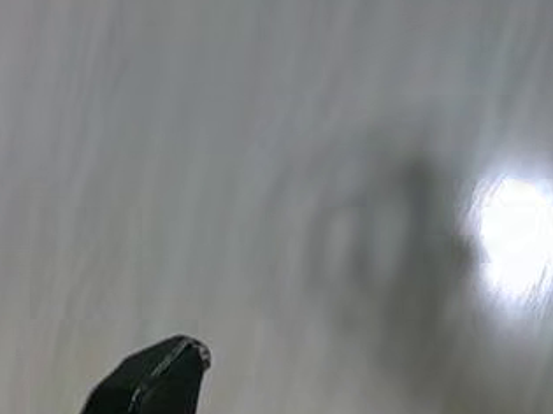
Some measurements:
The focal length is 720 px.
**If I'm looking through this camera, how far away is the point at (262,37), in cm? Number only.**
54.6

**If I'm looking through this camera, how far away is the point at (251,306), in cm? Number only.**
52.3

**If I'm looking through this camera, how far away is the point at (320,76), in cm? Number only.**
52.8

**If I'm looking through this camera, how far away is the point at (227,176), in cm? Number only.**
54.1

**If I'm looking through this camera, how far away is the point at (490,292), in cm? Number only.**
47.0

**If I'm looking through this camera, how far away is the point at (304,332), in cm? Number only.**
50.9

